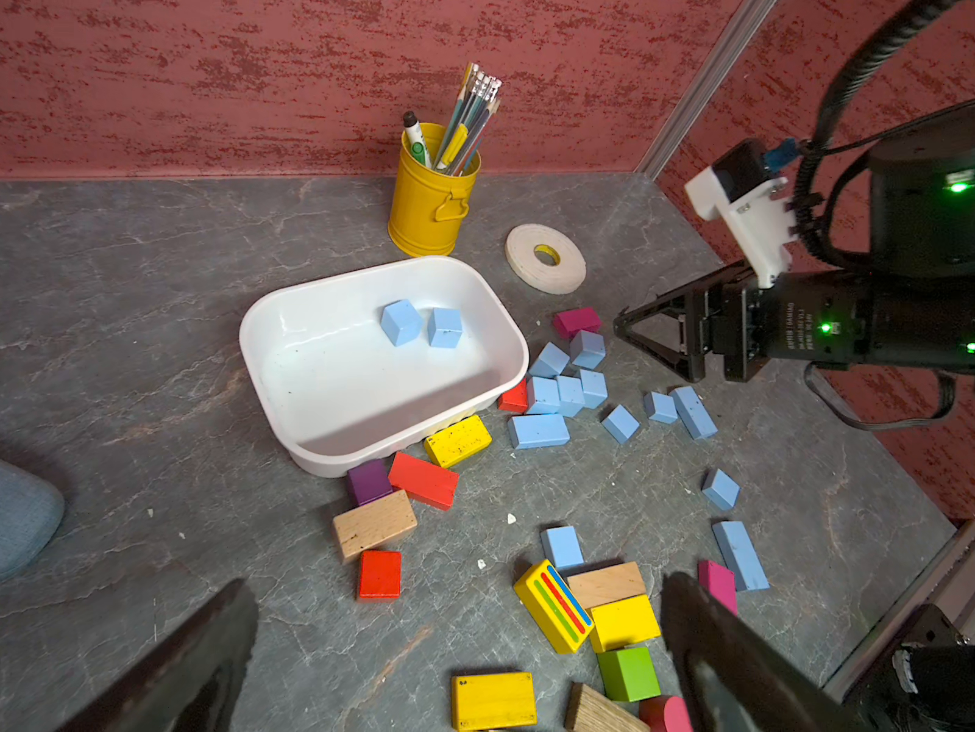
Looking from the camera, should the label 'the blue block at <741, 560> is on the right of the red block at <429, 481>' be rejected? no
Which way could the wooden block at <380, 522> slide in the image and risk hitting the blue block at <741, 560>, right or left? right
